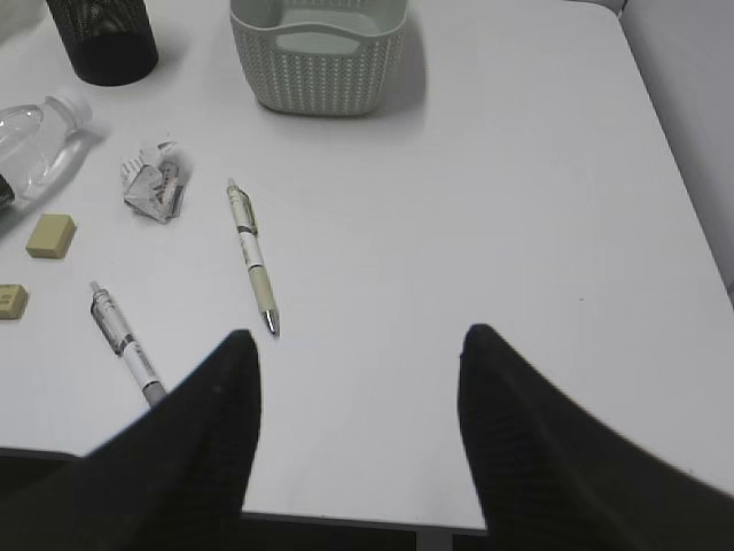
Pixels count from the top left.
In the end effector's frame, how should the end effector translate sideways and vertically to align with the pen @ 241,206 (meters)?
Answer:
Shift 0.089 m to the left and 0.073 m down.
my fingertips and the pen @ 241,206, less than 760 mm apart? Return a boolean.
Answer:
True
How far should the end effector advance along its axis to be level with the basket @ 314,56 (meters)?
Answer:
About 0.373 m.
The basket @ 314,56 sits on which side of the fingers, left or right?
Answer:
Left for the basket @ 314,56.
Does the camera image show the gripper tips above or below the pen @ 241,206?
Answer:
In the camera image, the gripper tips are below the pen @ 241,206.
